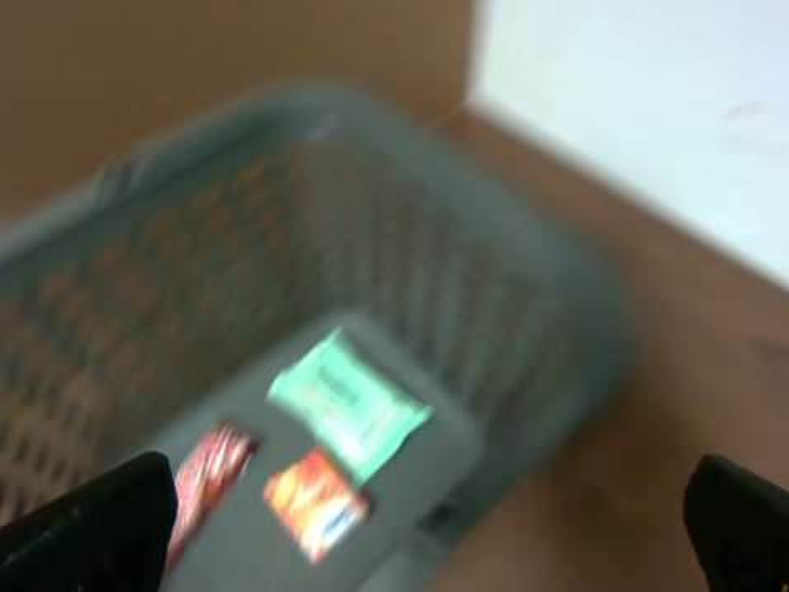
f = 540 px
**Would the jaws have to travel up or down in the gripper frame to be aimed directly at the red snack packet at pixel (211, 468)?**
Down.

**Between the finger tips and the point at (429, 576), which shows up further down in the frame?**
The point at (429, 576).

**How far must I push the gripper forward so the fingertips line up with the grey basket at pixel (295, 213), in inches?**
Approximately 14.0 inches.

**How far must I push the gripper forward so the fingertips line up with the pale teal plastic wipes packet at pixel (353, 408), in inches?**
Approximately 12.7 inches.

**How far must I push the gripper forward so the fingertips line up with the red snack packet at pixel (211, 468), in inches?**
Approximately 10.6 inches.

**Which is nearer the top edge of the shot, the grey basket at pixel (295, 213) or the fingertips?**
The grey basket at pixel (295, 213).

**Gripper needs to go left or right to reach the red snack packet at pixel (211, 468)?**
Left.

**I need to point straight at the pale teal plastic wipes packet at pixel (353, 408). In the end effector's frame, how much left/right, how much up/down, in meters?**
Left: 0.066 meters, down: 0.236 meters.

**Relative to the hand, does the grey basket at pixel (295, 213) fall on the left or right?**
Left.

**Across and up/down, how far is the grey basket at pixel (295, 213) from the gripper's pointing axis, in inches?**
Left: 4.2 inches, down: 2.5 inches.

